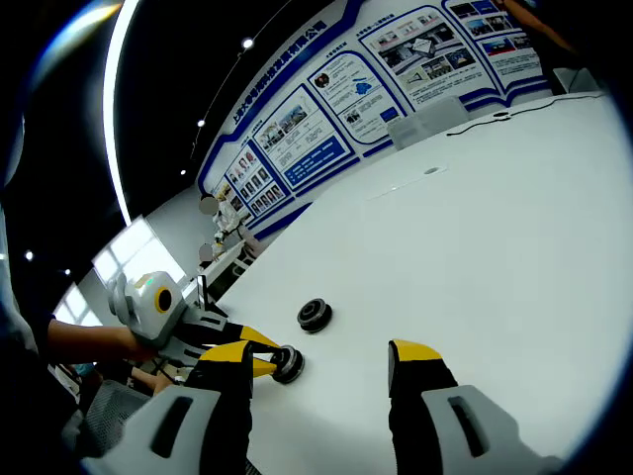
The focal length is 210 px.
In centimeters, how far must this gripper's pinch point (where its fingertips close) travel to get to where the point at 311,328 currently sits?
11.7

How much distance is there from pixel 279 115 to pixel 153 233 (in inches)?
130.03

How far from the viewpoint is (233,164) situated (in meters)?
3.170

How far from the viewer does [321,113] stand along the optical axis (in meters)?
2.046

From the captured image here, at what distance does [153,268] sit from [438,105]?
4.621m

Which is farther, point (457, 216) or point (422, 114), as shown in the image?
point (422, 114)

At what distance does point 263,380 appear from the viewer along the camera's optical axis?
209 millimetres

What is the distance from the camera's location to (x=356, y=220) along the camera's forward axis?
0.486m

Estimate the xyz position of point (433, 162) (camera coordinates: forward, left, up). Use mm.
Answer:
(488, -313, 228)

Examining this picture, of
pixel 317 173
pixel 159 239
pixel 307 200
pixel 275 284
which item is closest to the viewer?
pixel 275 284

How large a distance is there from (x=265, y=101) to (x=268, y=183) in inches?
51.22

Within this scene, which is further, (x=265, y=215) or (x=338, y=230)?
(x=265, y=215)

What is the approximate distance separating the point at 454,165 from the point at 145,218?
4792 mm

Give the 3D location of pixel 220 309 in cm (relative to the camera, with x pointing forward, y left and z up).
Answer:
(53.8, 29.2, -18.6)

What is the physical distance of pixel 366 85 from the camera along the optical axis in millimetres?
1628

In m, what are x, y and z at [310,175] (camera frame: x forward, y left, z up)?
(2.712, 0.142, 0.934)

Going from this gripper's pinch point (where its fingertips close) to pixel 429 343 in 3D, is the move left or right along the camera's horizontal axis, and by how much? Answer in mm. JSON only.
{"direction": "right", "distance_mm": 82}

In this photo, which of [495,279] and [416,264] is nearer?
[495,279]

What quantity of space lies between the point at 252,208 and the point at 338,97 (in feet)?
8.156

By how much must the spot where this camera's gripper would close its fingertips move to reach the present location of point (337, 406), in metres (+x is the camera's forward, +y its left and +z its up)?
(0.009, -0.010, -0.070)

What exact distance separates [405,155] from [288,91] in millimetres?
2034

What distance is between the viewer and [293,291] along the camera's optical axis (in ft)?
1.222

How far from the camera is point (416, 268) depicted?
0.220m

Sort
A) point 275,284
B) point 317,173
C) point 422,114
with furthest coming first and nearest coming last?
point 317,173, point 422,114, point 275,284

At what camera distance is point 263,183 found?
3167 millimetres

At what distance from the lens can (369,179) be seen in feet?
2.583

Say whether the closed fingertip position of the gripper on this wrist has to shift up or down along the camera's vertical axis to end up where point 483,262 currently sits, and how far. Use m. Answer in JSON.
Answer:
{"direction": "up", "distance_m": 0.045}
